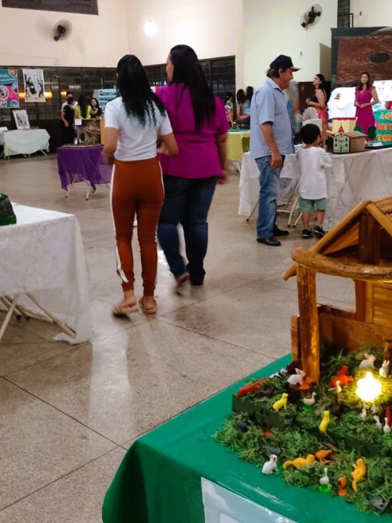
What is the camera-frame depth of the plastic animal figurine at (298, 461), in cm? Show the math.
Edge pixels: (282, 468), (315, 458)
Actual size parallel to the image plane ≈ 6.1 cm
Size in pixels = √((315 − 282)² + (468 − 458)²) = 34 px
Focal length ≈ 610 px
Depth = focal length × actual size / size in pixels = 610 × 6.1 / 34 = 109.4 cm
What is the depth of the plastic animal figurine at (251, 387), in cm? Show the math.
Edge pixels: (236, 394), (264, 383)
Actual size parallel to the image plane ≈ 6.6 cm
Size in pixels = √((264 − 236)² + (394 − 383)²) = 30 px
Depth = focal length × actual size / size in pixels = 610 × 6.6 / 30 = 134.2 cm
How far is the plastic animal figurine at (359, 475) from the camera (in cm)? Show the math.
Edge pixels: (363, 458), (353, 491)
Actual size parallel to the image plane ≈ 5.9 cm
Size in pixels = √((363 − 353)² + (491 − 458)²) = 34 px
Depth = focal length × actual size / size in pixels = 610 × 5.9 / 34 = 105.9 cm
